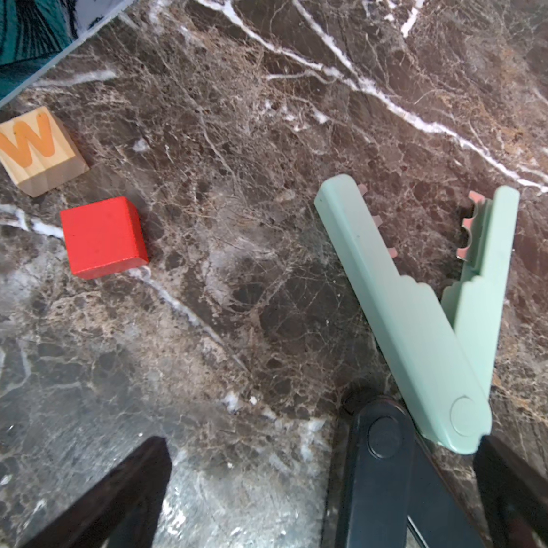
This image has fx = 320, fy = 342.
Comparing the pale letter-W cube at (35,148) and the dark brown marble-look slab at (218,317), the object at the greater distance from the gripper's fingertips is the pale letter-W cube.
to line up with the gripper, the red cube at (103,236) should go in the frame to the right.
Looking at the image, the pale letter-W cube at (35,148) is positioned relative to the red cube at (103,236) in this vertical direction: up.
